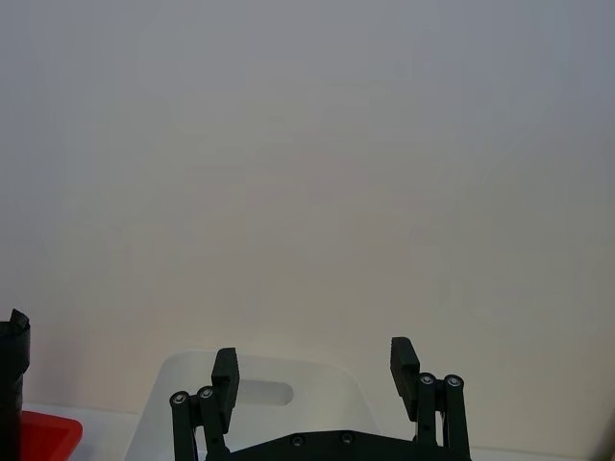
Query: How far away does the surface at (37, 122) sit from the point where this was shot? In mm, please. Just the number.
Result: 346
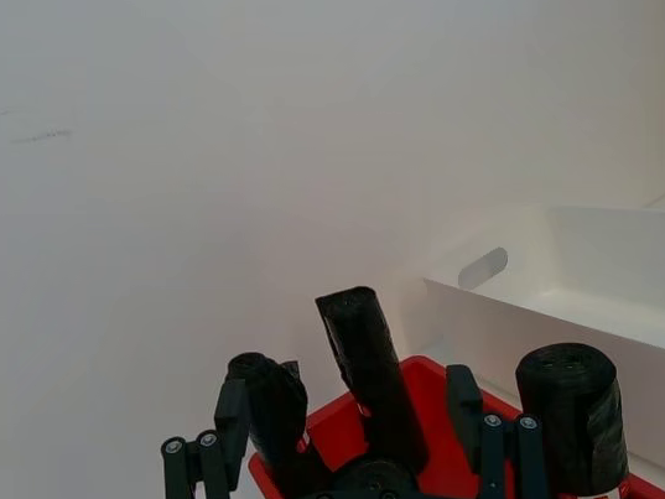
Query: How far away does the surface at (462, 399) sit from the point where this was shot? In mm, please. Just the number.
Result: 169
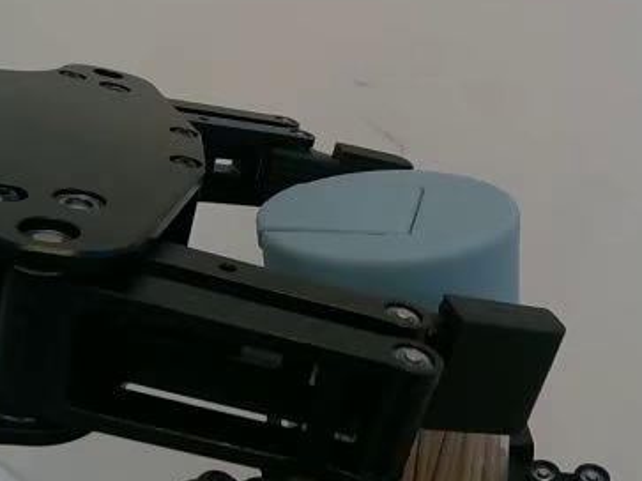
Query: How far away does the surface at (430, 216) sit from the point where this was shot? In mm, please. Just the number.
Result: 111
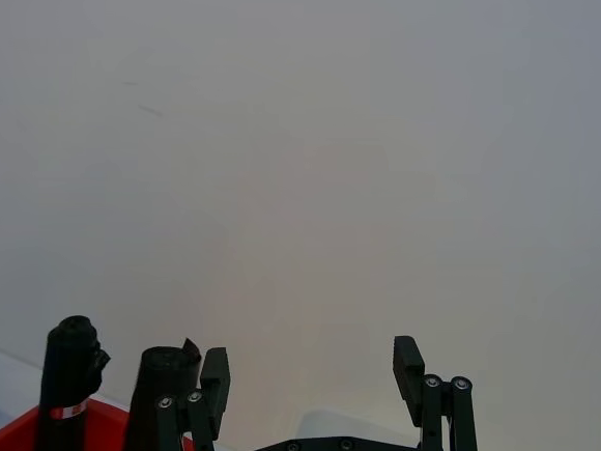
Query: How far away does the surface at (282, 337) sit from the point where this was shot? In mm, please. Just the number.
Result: 438
